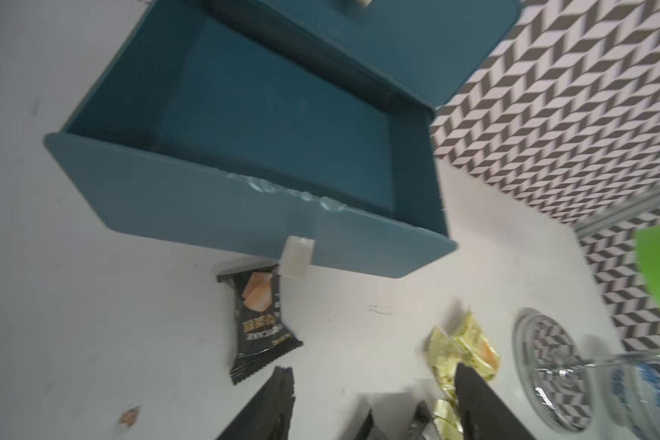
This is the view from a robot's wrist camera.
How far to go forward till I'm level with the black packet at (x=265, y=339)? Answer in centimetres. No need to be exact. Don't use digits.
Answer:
Nine centimetres
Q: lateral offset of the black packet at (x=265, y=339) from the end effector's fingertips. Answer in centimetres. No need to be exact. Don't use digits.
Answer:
Seven centimetres left
